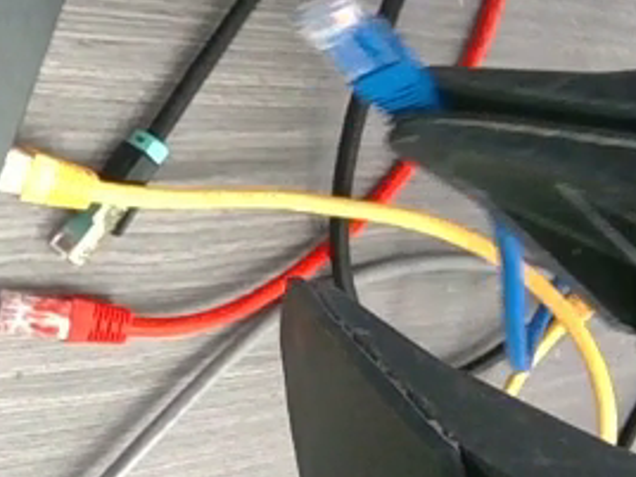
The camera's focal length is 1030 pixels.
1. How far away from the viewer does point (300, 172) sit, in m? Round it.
0.36 meters
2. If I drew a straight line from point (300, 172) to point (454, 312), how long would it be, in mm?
120 millimeters
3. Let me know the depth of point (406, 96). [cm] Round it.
23 centimeters
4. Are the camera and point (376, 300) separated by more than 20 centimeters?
yes
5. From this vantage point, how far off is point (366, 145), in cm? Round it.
37 centimeters
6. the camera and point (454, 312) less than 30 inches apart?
yes
